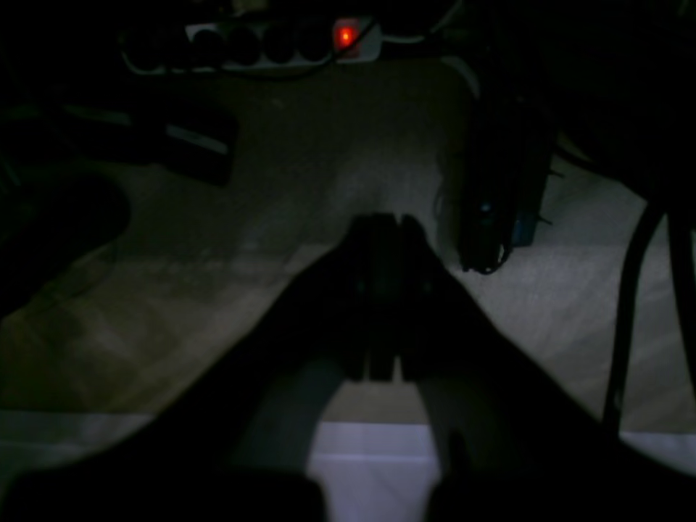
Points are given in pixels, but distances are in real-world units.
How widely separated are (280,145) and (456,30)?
0.302 m

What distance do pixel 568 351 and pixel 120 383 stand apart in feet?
3.613

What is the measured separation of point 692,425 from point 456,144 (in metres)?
1.036

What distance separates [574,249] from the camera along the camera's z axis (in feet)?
2.221

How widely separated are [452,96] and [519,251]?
0.310 m

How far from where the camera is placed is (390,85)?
1.793 feet

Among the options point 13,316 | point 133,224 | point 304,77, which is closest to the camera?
point 304,77

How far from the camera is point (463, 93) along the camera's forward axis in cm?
54.1

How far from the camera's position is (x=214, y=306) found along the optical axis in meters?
0.844

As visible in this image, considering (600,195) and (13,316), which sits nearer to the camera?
(600,195)

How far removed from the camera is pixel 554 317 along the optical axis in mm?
778

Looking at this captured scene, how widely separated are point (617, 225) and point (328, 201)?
0.494 meters

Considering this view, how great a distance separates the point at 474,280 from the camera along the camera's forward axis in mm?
747

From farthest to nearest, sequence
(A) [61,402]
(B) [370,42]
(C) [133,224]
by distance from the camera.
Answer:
(A) [61,402] → (C) [133,224] → (B) [370,42]

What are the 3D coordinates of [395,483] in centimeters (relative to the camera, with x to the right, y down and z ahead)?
(11.2, 52.2, 91.2)

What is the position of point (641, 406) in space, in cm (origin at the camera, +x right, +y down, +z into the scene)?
(73.5, 36.4, 92.4)

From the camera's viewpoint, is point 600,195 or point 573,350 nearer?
point 600,195

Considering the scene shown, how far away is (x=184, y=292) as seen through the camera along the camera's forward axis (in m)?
0.831

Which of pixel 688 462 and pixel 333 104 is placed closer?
pixel 333 104

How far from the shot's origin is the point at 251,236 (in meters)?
0.727

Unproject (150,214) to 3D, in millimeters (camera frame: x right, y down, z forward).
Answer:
(-347, -83, 723)

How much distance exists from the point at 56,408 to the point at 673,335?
5.192 feet

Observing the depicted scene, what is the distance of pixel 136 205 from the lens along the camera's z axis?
2.347 ft
